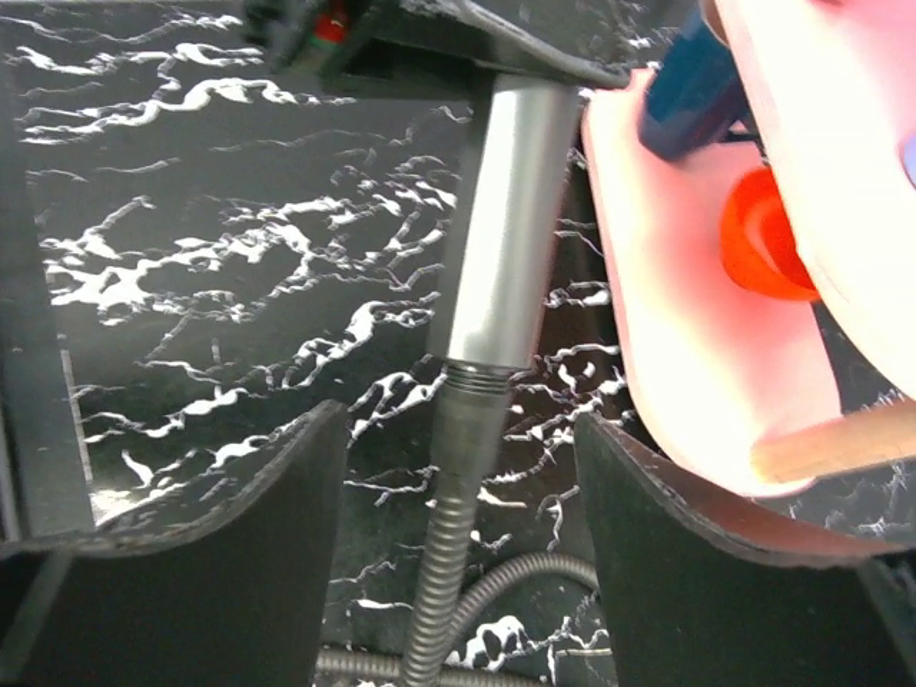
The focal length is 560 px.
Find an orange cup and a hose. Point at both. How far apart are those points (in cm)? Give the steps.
Orange cup: at (762, 261), depth ≈ 39.0 cm
Hose: at (369, 666), depth ≈ 30.6 cm
Gap in the image plane ≈ 35.2 cm
Depth gap = 39.0 − 30.6 = 8.4 cm
Distance = √(gap in the image plane² + depth gap²) = √(35.2² + 8.4²) = 36.2 cm
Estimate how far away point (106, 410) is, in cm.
32.2
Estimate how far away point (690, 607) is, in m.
0.071
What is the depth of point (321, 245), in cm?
39.9
